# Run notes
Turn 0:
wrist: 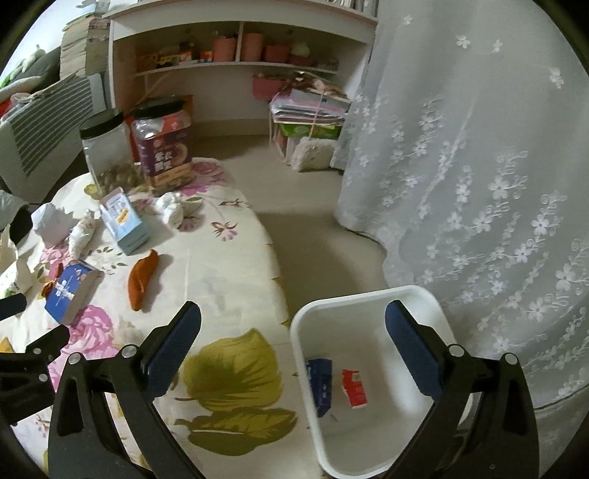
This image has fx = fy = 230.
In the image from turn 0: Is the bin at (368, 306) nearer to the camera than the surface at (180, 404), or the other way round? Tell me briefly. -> the surface at (180, 404)
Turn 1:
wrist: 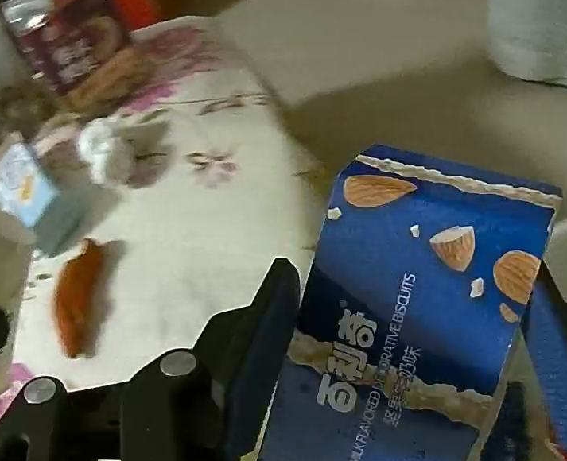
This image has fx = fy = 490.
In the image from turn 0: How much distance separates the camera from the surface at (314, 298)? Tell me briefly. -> Somewhere near 572 mm.
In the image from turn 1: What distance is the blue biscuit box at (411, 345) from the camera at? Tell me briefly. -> Close to 113 mm.
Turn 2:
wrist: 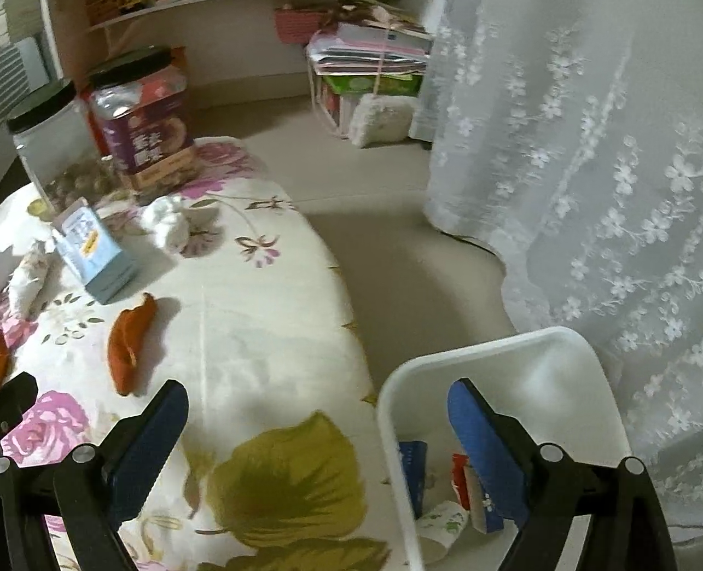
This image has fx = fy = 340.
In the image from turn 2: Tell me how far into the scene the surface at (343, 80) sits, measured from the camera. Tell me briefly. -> That's 785 mm.
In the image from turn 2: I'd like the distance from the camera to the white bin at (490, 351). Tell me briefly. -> Roughly 263 mm.
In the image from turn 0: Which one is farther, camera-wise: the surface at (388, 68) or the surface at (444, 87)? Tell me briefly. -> The surface at (388, 68) is the more distant one.
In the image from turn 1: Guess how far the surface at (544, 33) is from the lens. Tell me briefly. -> That's 527 mm.
